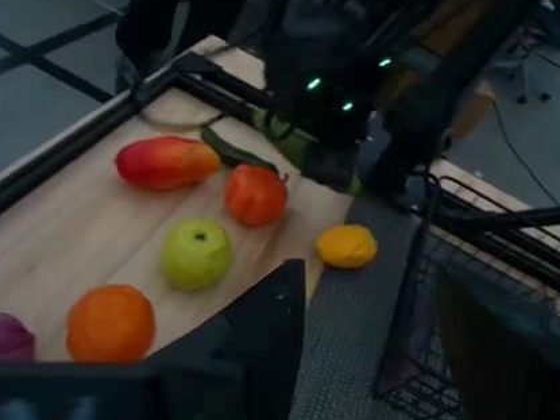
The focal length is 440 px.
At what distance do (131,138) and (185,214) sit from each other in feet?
0.465

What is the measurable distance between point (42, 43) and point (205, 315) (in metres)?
2.015

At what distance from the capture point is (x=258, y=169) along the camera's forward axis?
0.555 metres

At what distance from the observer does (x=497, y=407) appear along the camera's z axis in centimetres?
7.2

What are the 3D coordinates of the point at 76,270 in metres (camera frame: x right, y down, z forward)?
(-0.201, 0.060, 0.463)

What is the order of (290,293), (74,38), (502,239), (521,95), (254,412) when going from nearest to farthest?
(254,412), (290,293), (502,239), (74,38), (521,95)

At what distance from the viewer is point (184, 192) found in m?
0.568

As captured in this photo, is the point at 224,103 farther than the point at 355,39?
Yes

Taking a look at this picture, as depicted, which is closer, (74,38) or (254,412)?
(254,412)

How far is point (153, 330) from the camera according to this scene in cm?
39.8

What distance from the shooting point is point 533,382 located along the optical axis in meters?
0.062

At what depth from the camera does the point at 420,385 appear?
1.572 feet

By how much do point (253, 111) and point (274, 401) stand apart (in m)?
0.650

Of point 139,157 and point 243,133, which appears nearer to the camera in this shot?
point 139,157

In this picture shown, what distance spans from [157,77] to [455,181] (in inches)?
19.99

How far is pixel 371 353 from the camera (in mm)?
491

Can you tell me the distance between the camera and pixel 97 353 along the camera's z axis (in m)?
0.366

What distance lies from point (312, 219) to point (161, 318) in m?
0.238

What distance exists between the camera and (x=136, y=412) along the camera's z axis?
0.121 ft

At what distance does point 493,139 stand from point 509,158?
0.560ft

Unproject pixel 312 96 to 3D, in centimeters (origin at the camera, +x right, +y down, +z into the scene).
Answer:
(3.0, -10.2, 39.2)

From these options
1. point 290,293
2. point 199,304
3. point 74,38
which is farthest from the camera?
point 74,38

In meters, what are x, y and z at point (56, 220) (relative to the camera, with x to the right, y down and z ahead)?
(-0.235, 0.011, 0.494)
